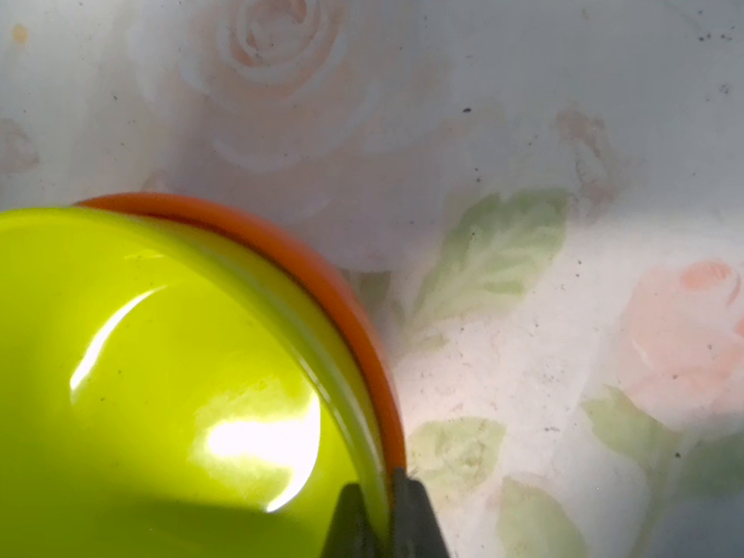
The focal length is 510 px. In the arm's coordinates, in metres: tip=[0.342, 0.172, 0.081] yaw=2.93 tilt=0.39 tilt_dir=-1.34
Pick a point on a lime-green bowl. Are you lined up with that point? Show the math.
Lime-green bowl: pixel (106, 446)
Going straight down, the gripper lands at: (410, 354)
Gap right in the picture ≈ -0.075 m
Gap up in the picture ≈ -0.012 m
Picture right, in the arm's axes = (cos(yaw), sin(yaw)) = (cos(2.93), sin(2.93)) = (-0.978, 0.210)
Picture up, in the arm's axes = (-sin(yaw), cos(yaw)) = (-0.210, -0.978)
Move = gap right × picture right + gap up × picture up = -0.075 × (-0.978, 0.210) + (-0.012) × (-0.210, -0.978) = (0.076, -0.004) m
Goal = tip + move = (0.342, 0.172) + (0.076, -0.004) = (0.418, 0.168) m
Length of the move = √(0.076² + (-0.004)²) = 0.076 m
Lined up (within 0.02 m)? 0.076 ≥ 0.02, so no
